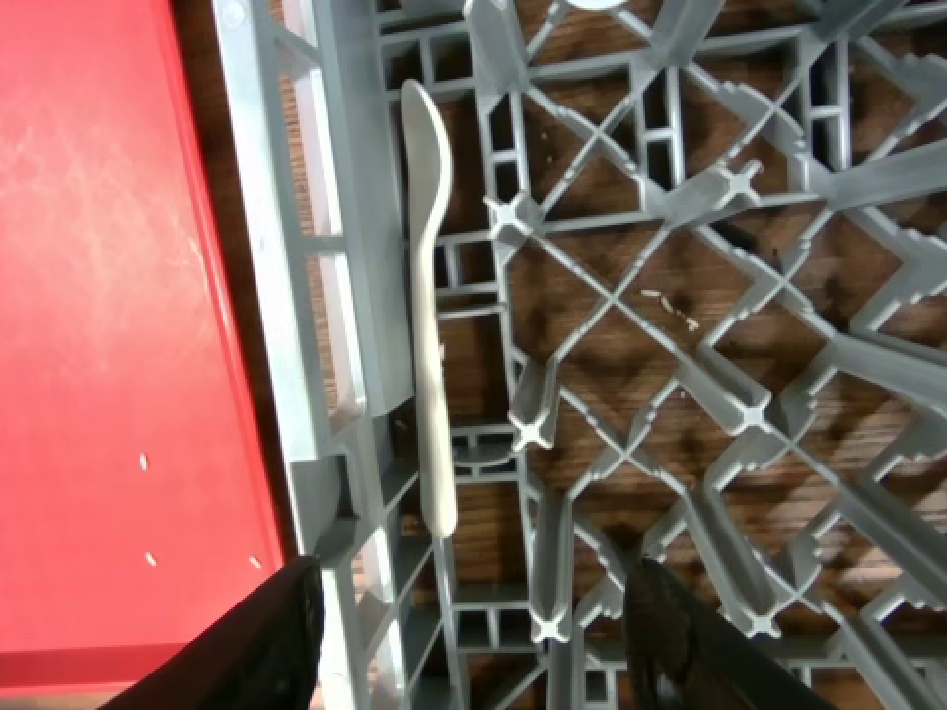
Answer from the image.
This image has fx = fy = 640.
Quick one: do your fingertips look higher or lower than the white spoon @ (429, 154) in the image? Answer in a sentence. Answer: The fingertips are lower in the image.
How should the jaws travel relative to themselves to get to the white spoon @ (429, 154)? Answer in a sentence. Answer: The fingertips will meet the white spoon @ (429, 154) after a gripper-frame move of 0.6 inches to the left, 1.7 inches up and 6.1 inches forward.
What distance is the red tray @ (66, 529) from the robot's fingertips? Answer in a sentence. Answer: Measured at the fingertips, my distance to the red tray @ (66, 529) is 10.9 inches.
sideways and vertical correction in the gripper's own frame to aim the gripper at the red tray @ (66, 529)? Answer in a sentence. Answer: The sideways and vertical offset from the gripper's axis to the red tray @ (66, 529) is 7.4 inches to the left and 4.9 inches down.
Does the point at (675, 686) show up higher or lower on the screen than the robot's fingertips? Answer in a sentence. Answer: The point at (675, 686) is lower in the photo.
